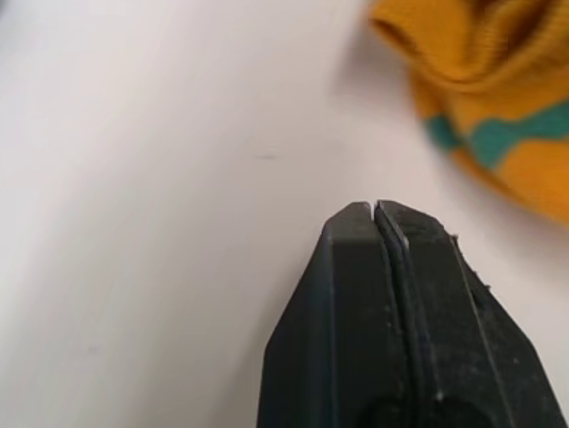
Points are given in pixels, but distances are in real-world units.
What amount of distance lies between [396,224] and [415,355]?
2.3 centimetres

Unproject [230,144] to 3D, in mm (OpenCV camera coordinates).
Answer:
(-13, -17, 140)

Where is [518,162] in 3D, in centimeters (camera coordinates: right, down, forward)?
(4.8, -1.1, 11.5)

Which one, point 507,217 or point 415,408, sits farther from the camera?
point 507,217

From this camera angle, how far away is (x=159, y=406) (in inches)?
4.58

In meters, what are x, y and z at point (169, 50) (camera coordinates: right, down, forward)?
(-0.031, -0.044, 0.152)

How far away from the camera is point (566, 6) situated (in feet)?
0.333

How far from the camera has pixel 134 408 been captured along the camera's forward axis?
11.7cm

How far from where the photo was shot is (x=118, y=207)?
0.134 meters

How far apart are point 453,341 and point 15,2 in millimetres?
153

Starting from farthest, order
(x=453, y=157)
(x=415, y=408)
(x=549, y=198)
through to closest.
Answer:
(x=453, y=157)
(x=549, y=198)
(x=415, y=408)

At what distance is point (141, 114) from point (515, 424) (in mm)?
114

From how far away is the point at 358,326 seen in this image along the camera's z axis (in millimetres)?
65

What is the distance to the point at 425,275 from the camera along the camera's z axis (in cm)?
6.9

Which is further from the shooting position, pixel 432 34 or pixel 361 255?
pixel 432 34

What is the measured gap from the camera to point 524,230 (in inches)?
4.99

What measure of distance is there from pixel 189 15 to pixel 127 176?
51 millimetres

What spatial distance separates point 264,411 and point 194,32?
0.377 ft

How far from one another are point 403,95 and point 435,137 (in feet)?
0.048

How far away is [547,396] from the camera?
6.1cm

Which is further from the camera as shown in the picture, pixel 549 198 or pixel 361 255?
pixel 549 198

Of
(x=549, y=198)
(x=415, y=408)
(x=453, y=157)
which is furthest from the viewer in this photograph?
(x=453, y=157)

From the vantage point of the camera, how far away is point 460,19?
0.120m
